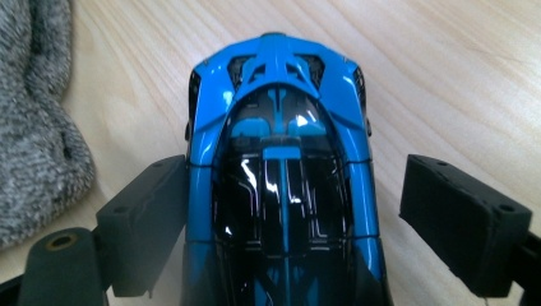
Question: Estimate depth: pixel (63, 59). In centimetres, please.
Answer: 13.6

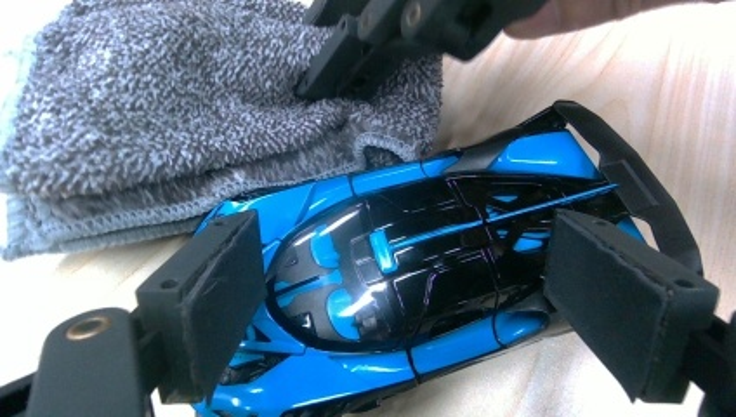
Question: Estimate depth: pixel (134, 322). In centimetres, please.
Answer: 6.0

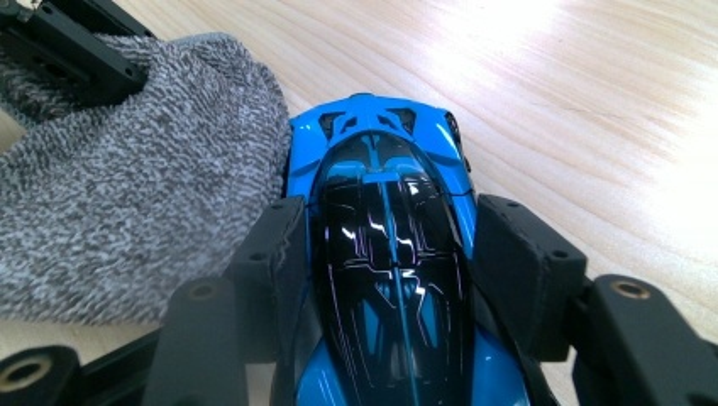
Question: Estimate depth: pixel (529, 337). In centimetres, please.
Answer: 7.0

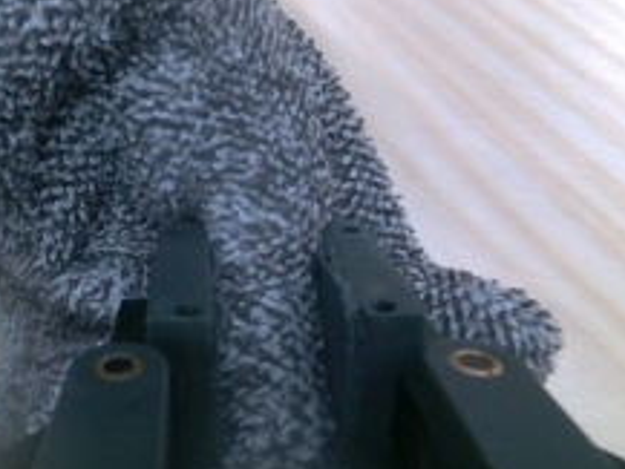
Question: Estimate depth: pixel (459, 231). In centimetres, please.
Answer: 13.5

